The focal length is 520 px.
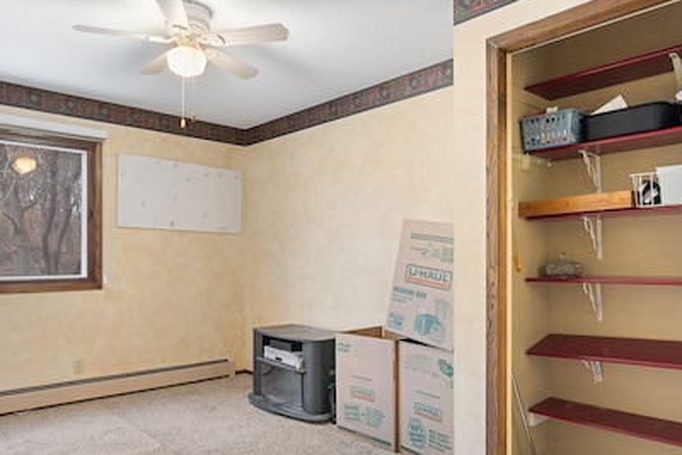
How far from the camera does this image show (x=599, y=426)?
8.18ft

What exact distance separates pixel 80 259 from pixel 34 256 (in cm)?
35

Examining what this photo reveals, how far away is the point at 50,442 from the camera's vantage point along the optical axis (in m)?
3.04

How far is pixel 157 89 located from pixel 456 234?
104 inches

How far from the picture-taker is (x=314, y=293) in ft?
14.7

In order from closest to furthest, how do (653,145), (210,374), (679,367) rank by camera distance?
(679,367) < (653,145) < (210,374)

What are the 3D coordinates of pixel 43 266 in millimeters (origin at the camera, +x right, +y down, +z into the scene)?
(-2383, 313, 3964)

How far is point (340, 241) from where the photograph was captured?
430 cm

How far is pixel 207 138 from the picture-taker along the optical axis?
4.95m

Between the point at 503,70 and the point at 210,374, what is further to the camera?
the point at 210,374

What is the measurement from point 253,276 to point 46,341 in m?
1.93

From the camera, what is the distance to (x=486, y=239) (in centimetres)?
243

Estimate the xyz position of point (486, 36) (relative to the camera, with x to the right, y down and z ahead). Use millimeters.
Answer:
(646, -857, 2517)

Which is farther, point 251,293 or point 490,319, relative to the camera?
point 251,293

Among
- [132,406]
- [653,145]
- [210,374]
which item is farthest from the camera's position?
[210,374]

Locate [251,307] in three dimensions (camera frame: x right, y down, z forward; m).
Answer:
(-0.90, 0.80, 5.07)

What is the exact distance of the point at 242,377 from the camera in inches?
191

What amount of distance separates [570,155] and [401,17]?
3.83 feet

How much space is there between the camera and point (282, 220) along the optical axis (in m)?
4.82

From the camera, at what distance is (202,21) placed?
2.68 m

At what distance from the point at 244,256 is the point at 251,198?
1.92 ft

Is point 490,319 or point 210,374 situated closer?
point 490,319

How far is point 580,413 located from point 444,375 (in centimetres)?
68
